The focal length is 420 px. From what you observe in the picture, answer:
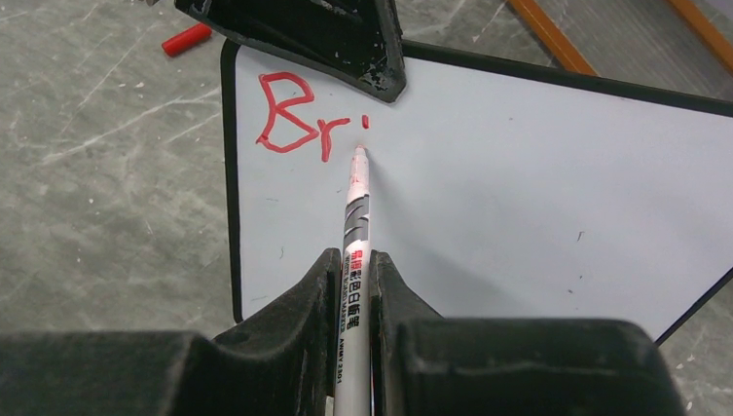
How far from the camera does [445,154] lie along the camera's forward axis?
7.82 inches

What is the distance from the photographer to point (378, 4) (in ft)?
0.48

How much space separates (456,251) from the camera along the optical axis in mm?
239

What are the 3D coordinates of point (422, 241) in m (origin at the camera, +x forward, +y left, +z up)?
(0.234, -0.031, -0.018)

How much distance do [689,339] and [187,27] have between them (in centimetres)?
52.2

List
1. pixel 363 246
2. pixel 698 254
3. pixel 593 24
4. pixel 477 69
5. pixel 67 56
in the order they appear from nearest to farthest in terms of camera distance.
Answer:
pixel 363 246, pixel 477 69, pixel 698 254, pixel 67 56, pixel 593 24

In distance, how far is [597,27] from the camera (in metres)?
0.44

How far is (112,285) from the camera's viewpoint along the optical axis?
1.002 ft

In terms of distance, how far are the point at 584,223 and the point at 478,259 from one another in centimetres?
6.0

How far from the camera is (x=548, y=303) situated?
269 mm

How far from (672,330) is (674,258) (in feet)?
0.25

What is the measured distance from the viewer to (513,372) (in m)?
0.03

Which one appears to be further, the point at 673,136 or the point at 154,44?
the point at 154,44

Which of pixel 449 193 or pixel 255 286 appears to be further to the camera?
pixel 255 286

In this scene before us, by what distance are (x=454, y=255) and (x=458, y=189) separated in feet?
0.16

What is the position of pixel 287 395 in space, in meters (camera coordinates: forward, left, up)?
(0.065, 0.012, -0.029)

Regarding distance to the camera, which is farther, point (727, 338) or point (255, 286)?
point (727, 338)

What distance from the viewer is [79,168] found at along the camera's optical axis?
1.062ft

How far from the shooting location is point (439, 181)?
0.684ft

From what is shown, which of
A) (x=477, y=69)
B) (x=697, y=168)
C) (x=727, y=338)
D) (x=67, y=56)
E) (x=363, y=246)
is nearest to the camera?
(x=363, y=246)

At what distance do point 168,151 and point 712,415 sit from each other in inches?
19.85

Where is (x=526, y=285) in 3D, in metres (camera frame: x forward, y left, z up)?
(0.258, -0.098, -0.048)

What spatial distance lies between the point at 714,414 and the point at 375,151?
15.28 inches
